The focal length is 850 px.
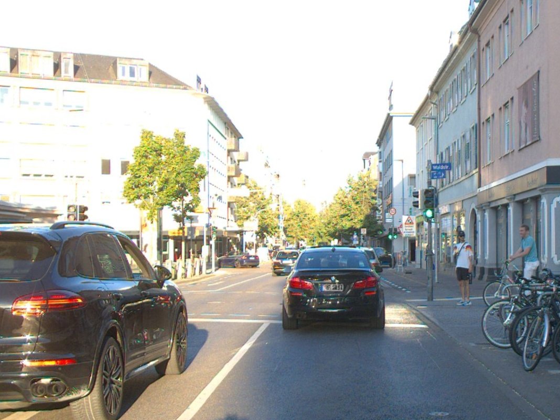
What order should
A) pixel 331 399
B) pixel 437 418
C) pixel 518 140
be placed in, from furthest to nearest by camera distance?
1. pixel 518 140
2. pixel 331 399
3. pixel 437 418

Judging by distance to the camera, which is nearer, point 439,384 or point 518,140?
point 439,384

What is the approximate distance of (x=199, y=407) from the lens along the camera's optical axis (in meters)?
8.08

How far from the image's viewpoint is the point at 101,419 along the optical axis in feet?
22.9

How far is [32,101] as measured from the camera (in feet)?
265

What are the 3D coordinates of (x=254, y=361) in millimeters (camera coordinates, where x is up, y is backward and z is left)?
(-1916, -11268, 340)

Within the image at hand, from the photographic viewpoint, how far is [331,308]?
14426 millimetres

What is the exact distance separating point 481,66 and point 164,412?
3241cm

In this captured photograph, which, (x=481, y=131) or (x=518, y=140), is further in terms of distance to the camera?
(x=481, y=131)

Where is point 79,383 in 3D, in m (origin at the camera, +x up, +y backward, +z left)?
(-1.28, -6.70, 1.54)

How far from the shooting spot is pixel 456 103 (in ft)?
150

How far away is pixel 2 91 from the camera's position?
273 feet

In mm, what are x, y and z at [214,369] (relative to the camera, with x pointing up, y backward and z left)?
(-1892, -10562, 805)

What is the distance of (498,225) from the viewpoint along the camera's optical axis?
35.4 meters

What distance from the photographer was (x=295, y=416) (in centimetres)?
756

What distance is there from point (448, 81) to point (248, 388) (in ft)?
137

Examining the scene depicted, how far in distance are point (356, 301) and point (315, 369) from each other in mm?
4020

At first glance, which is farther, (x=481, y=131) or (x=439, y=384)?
(x=481, y=131)

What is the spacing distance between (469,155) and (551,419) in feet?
113

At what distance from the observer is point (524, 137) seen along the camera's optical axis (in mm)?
28842

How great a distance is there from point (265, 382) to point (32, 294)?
3.68 meters

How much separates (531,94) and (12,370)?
24.3m

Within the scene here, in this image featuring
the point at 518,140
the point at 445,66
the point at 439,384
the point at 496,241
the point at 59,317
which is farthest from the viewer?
the point at 445,66
